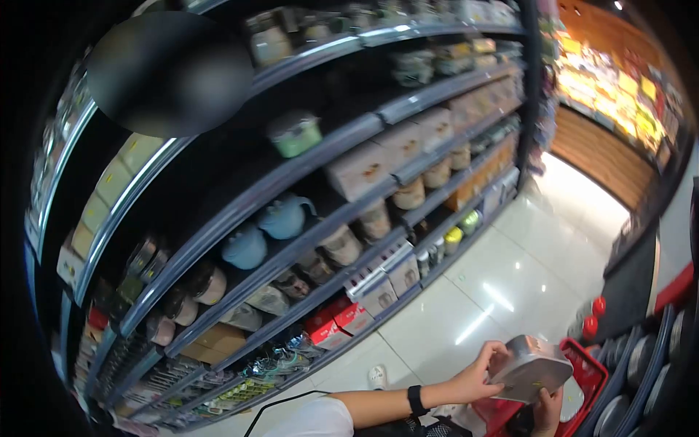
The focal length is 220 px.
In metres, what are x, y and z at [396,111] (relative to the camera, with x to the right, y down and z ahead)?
(0.083, -0.338, 0.588)

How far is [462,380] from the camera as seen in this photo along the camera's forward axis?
0.29m

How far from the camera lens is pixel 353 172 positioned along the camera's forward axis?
70.1 centimetres

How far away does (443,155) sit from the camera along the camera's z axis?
90.1cm

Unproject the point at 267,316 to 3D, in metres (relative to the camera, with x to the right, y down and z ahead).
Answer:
(-0.449, 0.398, 0.875)

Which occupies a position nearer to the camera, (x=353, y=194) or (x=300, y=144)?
(x=300, y=144)

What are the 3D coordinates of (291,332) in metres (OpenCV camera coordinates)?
(-0.397, 0.549, 1.034)

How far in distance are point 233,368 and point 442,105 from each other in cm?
171.6

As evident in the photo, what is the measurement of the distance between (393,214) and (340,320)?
675 mm

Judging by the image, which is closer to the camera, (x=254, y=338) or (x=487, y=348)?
(x=487, y=348)

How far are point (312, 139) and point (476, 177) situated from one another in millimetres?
1072

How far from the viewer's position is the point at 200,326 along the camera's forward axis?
597 mm

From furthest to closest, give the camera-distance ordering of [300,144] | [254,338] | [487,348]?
[254,338], [300,144], [487,348]

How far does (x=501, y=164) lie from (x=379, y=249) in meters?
1.17

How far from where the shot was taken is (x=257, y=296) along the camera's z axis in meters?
0.70

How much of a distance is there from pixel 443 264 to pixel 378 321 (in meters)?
0.62

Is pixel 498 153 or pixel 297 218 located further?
pixel 498 153

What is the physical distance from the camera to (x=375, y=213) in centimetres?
88.3

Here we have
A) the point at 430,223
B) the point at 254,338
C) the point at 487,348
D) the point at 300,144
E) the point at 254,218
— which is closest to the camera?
the point at 487,348

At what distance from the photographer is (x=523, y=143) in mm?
1438

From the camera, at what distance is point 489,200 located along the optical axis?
58.27 inches

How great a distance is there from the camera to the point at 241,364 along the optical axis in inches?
37.79

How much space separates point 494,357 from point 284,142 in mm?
673
